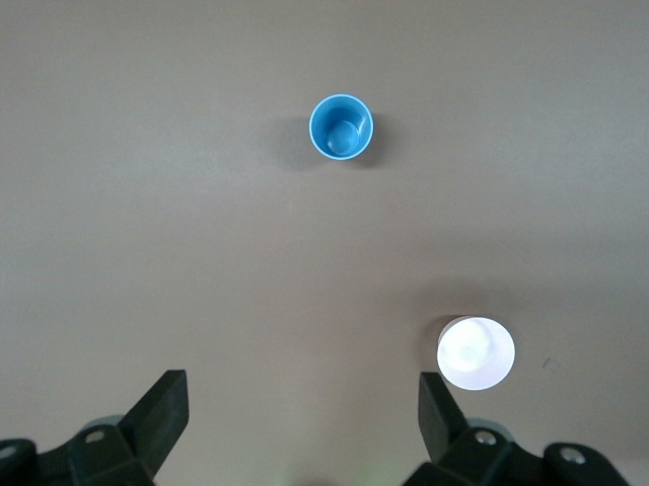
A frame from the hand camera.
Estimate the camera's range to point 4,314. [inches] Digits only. 27
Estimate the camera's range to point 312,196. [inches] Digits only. 25
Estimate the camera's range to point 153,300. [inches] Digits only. 26
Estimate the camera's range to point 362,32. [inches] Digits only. 23
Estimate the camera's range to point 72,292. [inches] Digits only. 26
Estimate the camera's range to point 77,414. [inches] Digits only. 27
